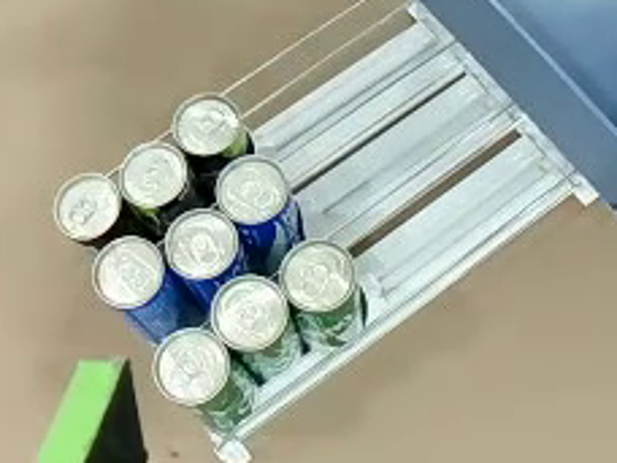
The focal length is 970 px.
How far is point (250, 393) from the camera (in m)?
0.710
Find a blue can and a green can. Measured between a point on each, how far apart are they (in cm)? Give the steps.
Blue can: at (255, 196), depth ~ 67.3 cm
Green can: at (320, 282), depth ~ 64.6 cm
Difference across the image ~ 7.3 cm
Depth difference = 67.3 - 64.6 = 2.7 cm
Distance = sqrt(difference across the image**2 + depth difference**2) = sqrt(7.3**2 + 2.7**2) = 7.8 cm
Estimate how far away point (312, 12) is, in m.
0.900
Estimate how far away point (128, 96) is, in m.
0.869
